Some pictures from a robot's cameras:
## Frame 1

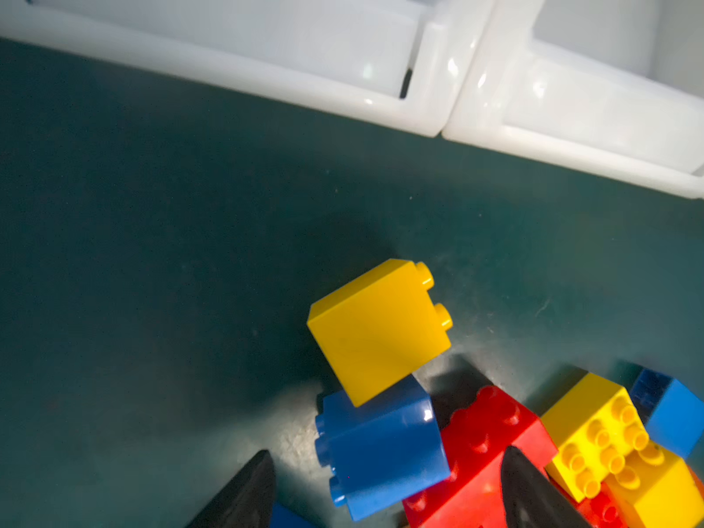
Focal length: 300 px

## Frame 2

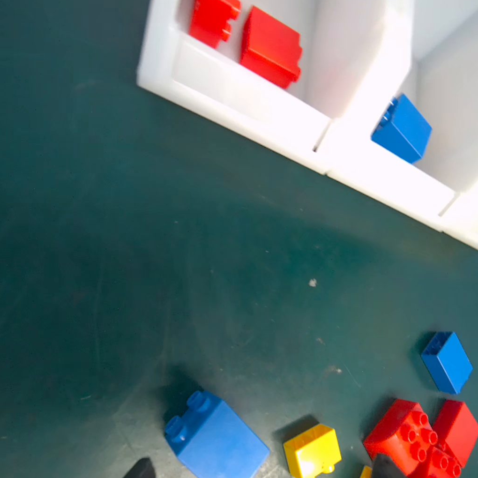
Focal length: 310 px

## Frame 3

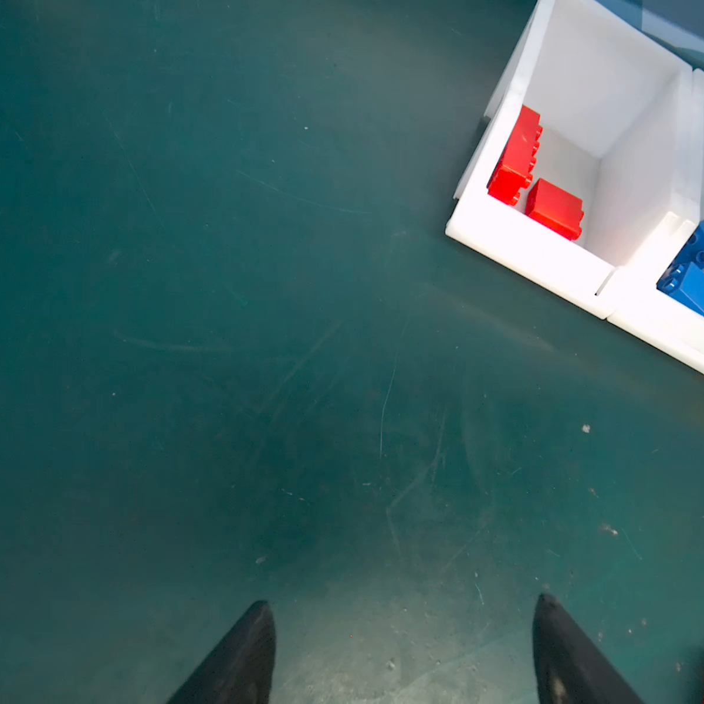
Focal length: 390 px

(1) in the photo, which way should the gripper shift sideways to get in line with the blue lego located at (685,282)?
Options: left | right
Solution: right
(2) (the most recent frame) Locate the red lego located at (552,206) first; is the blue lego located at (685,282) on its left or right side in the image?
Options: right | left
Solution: right
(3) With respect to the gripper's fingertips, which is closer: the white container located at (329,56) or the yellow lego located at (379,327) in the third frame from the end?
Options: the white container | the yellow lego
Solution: the yellow lego
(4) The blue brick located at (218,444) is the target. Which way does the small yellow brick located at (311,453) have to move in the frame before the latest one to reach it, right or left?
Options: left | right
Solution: left
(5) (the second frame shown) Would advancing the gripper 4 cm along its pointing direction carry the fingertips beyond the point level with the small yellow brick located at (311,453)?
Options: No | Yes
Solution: No
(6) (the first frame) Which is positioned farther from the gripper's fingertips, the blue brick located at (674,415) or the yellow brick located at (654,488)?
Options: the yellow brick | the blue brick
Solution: the blue brick
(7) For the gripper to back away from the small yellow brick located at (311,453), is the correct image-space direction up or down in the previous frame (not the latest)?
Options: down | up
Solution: up
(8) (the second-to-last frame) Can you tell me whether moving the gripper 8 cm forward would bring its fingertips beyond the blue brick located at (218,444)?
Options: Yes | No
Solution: Yes
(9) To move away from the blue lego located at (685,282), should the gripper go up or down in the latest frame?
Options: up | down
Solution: down
